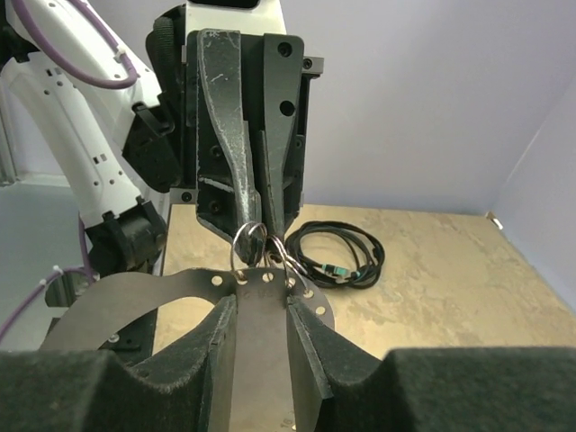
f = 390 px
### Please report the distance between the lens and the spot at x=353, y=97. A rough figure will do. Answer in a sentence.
From the viewpoint of this photo, the spot at x=353, y=97 is 73 centimetres away.

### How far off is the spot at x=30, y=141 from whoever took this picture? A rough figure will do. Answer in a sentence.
The range from the camera to the spot at x=30, y=141 is 68 centimetres.

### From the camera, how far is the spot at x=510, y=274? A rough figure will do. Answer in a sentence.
Seen from the camera, the spot at x=510, y=274 lies at a depth of 76 centimetres.

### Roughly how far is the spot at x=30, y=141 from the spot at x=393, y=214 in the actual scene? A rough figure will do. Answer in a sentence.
The spot at x=30, y=141 and the spot at x=393, y=214 are 73 centimetres apart.

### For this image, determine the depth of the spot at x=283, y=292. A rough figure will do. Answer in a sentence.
The estimated depth of the spot at x=283, y=292 from the camera is 15 centimetres.

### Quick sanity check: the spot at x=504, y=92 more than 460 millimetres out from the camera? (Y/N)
Y

